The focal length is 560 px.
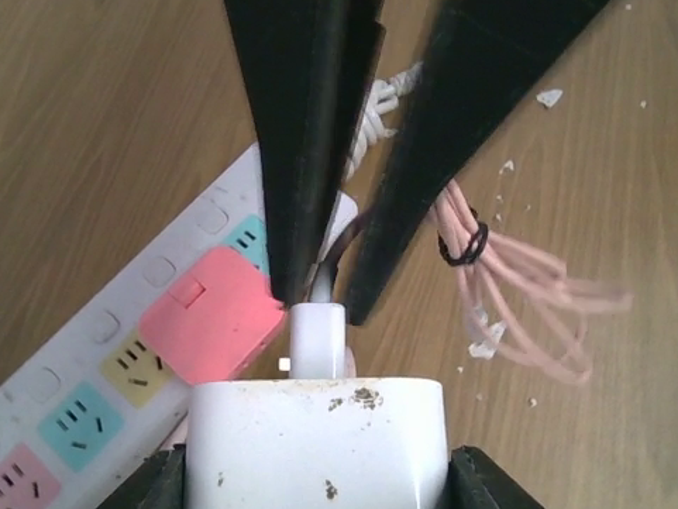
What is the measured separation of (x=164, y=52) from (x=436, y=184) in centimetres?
37.5

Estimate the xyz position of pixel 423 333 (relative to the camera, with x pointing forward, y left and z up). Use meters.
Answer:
(0.314, -0.048, -0.045)

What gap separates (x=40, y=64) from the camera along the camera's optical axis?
405mm

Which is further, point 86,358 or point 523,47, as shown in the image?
point 86,358

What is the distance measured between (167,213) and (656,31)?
0.356 metres

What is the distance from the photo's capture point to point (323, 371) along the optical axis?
9.5 centimetres

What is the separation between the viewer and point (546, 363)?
0.305 m

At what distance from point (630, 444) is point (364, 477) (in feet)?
0.865

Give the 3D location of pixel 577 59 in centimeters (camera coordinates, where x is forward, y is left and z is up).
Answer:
(39.0, -16.2, 13.2)

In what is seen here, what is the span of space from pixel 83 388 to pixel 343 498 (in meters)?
0.240

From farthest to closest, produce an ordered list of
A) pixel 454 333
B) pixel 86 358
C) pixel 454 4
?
1. pixel 454 333
2. pixel 86 358
3. pixel 454 4

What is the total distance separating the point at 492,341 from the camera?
1.019ft

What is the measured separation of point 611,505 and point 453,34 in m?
0.283

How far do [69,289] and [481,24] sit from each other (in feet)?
1.056

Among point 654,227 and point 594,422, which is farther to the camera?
point 654,227

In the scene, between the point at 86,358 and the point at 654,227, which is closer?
the point at 86,358

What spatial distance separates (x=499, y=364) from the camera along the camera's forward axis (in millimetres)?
305

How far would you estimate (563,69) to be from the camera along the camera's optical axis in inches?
15.23

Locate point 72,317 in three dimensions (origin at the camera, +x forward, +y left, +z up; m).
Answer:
(0.291, 0.144, -0.034)

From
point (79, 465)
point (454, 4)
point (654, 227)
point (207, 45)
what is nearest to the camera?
point (454, 4)

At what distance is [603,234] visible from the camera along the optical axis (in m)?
0.336

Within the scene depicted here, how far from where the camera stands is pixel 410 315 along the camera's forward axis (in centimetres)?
31.8

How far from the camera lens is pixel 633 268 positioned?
0.327m
